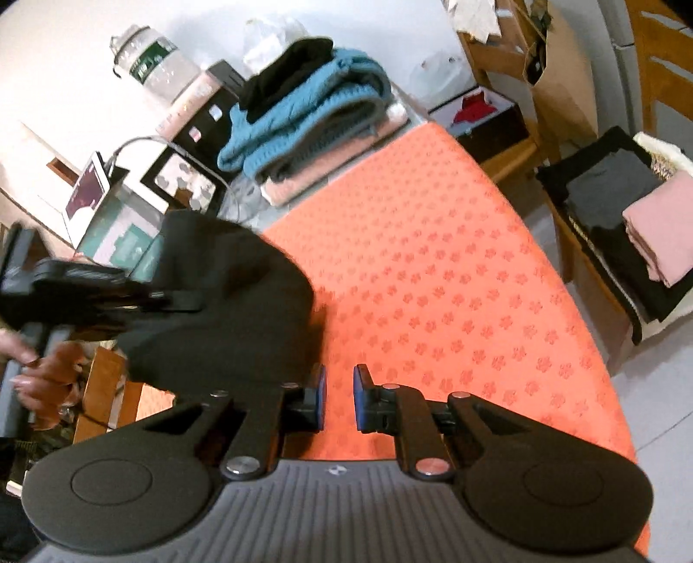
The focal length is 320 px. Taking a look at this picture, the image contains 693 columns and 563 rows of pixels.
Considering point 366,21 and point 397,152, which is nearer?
point 397,152

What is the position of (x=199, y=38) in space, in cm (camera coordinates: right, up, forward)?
(-50.0, 92.4, 81.1)

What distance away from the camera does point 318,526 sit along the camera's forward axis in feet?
0.135

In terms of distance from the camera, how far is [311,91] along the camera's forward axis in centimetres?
43.1

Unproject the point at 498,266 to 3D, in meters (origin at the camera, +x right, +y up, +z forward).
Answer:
(0.142, 0.024, 0.260)

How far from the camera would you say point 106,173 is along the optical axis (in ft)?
1.774

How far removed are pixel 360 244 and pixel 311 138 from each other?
0.224 m

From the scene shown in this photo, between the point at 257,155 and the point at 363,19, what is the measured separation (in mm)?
809

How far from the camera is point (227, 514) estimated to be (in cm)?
4.2

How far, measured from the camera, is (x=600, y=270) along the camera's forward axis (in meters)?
0.465

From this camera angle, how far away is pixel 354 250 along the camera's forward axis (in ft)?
1.321

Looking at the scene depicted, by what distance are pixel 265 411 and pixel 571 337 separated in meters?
0.218

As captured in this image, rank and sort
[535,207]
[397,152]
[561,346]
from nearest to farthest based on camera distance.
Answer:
[561,346], [397,152], [535,207]

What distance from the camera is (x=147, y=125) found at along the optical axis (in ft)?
3.365

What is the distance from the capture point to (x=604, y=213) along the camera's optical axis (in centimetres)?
44.7

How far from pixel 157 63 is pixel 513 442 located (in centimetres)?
118.6

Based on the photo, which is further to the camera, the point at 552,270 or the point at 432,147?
the point at 432,147

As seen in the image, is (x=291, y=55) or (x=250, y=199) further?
(x=250, y=199)

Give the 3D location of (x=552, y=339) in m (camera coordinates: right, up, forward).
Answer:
(0.158, -0.033, 0.198)

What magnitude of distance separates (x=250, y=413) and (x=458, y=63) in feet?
4.031

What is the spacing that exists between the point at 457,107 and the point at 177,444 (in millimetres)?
1117

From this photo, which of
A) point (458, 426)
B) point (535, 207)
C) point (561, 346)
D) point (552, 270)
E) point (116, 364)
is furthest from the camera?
point (535, 207)

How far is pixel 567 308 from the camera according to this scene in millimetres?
203
